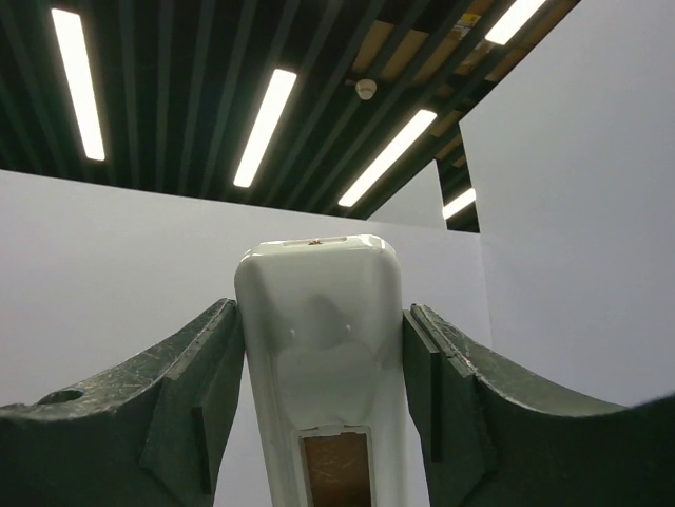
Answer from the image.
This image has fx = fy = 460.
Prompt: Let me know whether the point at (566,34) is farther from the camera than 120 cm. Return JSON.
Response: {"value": false}

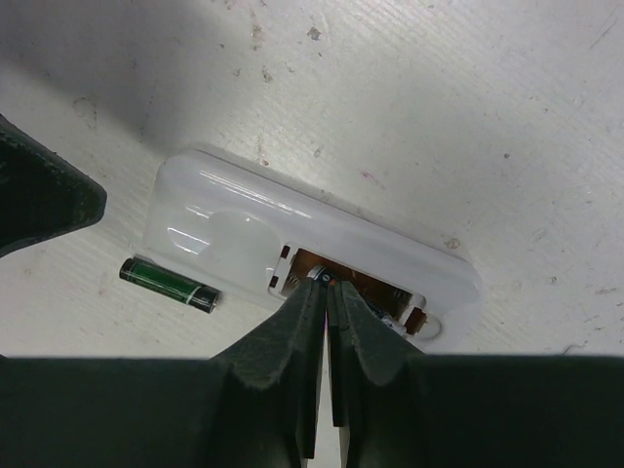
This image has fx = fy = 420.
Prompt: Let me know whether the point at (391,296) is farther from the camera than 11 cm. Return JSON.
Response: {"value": true}

